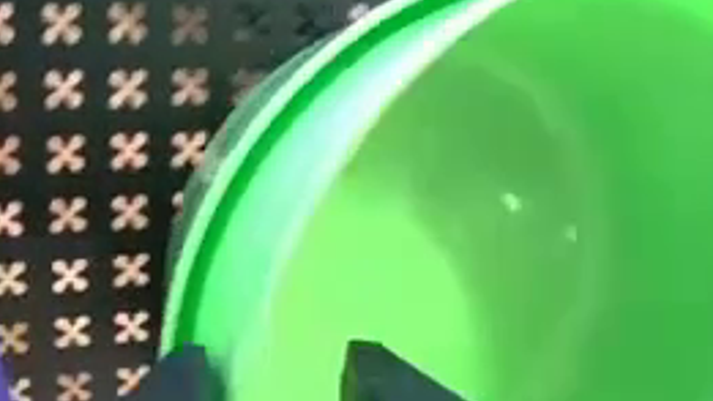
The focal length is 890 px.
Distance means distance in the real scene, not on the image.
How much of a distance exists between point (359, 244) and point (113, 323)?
0.050 meters

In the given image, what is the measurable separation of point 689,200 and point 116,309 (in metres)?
0.108

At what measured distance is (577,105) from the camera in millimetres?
169

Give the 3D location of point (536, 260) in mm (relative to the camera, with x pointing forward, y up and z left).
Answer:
(184, -12, -35)

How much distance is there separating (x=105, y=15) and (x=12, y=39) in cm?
1.7

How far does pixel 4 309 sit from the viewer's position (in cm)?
15.6

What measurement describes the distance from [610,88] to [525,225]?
0.105ft

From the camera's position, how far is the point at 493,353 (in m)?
0.186

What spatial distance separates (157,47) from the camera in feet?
0.519

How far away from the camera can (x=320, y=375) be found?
16.8cm

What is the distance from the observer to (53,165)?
15.5 cm

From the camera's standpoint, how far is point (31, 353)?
0.160 m

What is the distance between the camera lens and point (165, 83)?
0.525 ft

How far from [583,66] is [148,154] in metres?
0.078

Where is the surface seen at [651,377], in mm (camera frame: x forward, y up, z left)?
(181, -34, -56)

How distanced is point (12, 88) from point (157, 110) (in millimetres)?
26

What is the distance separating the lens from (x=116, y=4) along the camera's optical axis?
15.4 centimetres

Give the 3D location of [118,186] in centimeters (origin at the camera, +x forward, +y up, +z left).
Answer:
(16.0, 0.3, 4.4)
